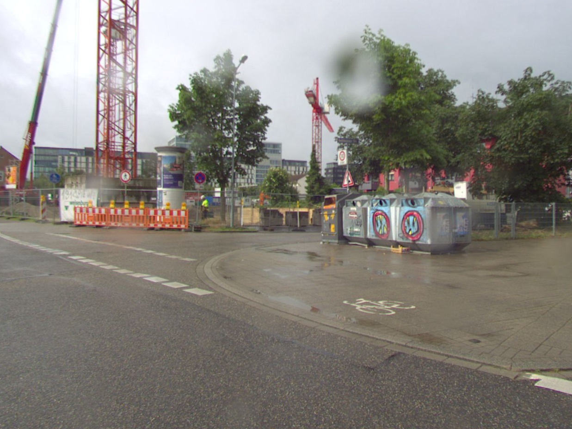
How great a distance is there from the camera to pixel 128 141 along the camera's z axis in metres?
32.1

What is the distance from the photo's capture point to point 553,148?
2169 centimetres

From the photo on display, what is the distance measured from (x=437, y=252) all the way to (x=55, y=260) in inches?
365

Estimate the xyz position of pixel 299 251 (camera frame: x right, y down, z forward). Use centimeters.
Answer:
(43, 107, 1403)

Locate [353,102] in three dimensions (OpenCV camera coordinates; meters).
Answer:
(2.81, -4.51, 18.76)

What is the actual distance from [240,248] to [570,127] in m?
14.8

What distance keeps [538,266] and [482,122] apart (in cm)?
1341

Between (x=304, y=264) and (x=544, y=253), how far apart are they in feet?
21.5

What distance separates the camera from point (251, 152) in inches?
1016

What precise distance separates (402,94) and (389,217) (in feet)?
16.6

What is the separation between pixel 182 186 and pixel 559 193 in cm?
1872

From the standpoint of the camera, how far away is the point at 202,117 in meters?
24.0

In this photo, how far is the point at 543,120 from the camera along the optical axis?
59.7 ft

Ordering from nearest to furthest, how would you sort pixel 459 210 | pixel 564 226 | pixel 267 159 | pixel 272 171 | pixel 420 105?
1. pixel 459 210
2. pixel 420 105
3. pixel 564 226
4. pixel 267 159
5. pixel 272 171

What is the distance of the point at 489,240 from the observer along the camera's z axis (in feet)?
56.6

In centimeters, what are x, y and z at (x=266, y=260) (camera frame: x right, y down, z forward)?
(-47, 106, 1134)

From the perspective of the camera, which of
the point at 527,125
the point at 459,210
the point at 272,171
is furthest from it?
the point at 272,171

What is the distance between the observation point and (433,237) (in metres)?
11.7

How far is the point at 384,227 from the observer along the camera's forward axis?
538 inches

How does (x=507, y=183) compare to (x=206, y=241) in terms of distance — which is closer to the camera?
(x=206, y=241)

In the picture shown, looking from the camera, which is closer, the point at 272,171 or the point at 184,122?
the point at 184,122

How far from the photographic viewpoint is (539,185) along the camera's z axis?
787 inches

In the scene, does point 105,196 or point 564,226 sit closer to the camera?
point 564,226
